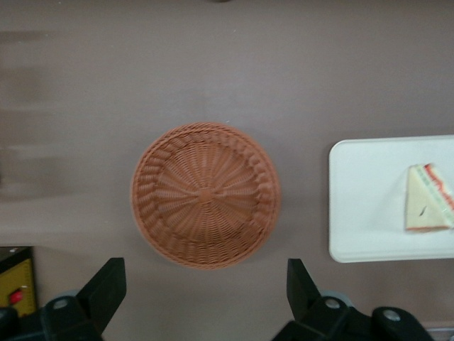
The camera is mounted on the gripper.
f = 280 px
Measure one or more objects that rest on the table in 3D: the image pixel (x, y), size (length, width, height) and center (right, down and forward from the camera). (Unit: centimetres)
brown wicker basket: [205, 195], [28.2, 28.1, 5.9], [-4.2, 5.1, 56.3] cm

